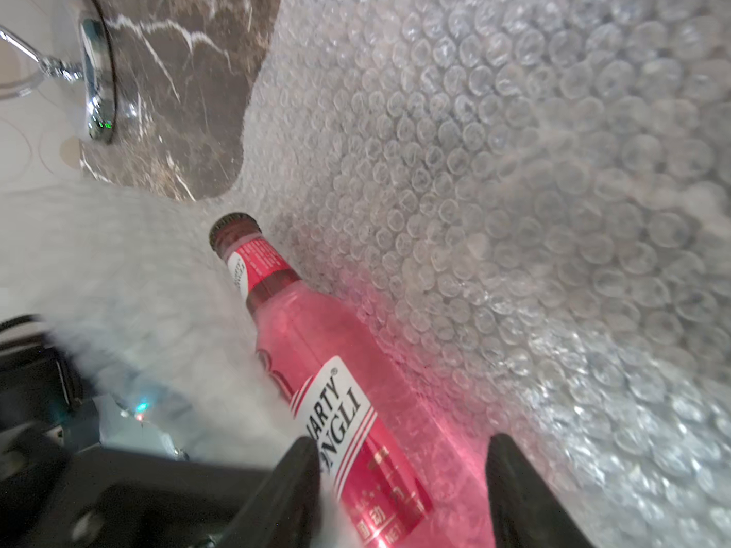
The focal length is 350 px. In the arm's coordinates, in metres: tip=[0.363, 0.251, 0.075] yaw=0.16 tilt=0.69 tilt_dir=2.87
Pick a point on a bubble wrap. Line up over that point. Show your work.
Bubble wrap: pixel (551, 165)
Going straight down, the gripper lands at: (493, 366)
Error right in the picture ≈ 0.017 m
Error up in the picture ≈ 0.074 m
Picture right, in the arm's axes = (cos(yaw), sin(yaw)) = (cos(0.16), sin(0.16)) = (0.987, 0.159)
Picture up, in the arm's axes = (-sin(yaw), cos(yaw)) = (-0.159, 0.987)
Move = error right × picture right + error up × picture up = 0.017 × (0.987, 0.159) + 0.074 × (-0.159, 0.987) = (0.005, 0.076) m
Target = tip + move = (0.363, 0.251) + (0.005, 0.076) = (0.368, 0.327) m
Distance to move = √(0.005² + 0.076²) = 0.076 m
Lined up already (within 0.02 m)? 0.076 ≥ 0.02, so no
